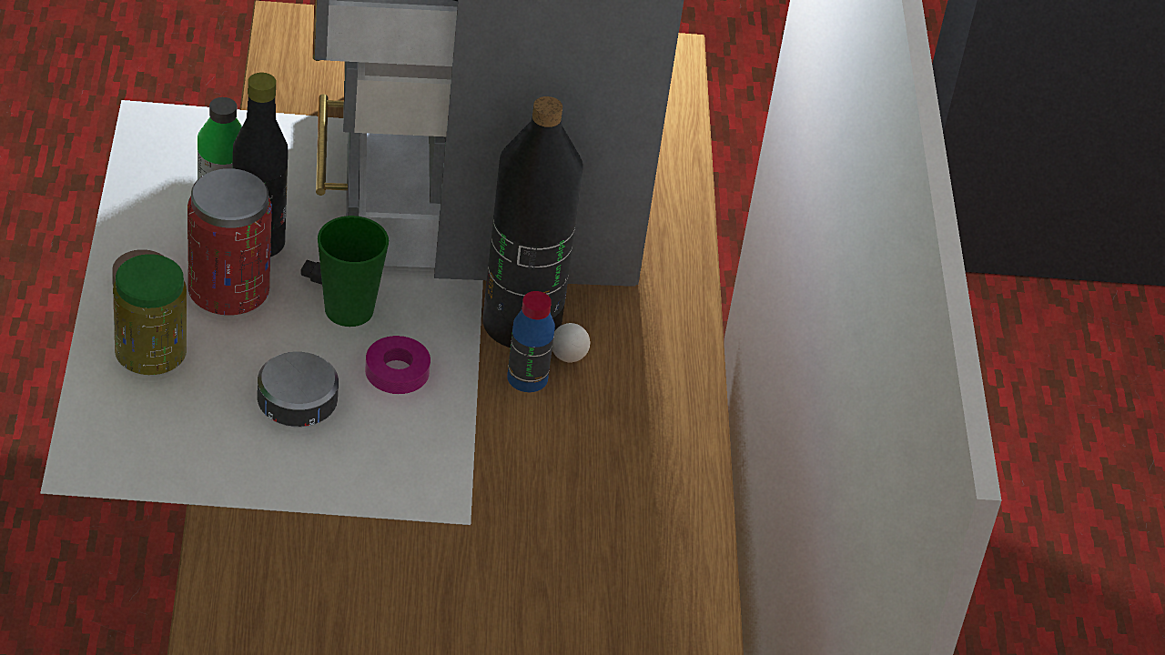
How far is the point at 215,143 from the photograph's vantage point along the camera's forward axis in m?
2.94

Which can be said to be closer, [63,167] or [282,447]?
[282,447]

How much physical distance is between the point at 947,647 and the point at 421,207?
102.6 cm

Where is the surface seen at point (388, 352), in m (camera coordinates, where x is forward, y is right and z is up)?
(2.875, -0.209, -0.027)

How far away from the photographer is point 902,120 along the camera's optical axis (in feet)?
8.34

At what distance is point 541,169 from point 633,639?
493 mm

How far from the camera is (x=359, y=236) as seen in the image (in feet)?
9.53

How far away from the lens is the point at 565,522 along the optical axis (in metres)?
2.75

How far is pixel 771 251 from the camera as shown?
3.35 metres

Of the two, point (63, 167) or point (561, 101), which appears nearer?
point (561, 101)

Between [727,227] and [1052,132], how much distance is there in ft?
1.74

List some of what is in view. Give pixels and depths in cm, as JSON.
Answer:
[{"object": "jar", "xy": [228, 242], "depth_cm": 283.0}, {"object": "bottle", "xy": [532, 220], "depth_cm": 278.9}]

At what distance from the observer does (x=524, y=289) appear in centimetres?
285.9

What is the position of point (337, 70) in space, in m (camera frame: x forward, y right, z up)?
(3.232, -0.297, 0.311)

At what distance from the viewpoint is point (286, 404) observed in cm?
278.1

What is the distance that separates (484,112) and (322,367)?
31.9 cm

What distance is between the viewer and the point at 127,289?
276.2 cm

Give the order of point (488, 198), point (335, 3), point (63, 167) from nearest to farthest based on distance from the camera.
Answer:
point (335, 3)
point (488, 198)
point (63, 167)
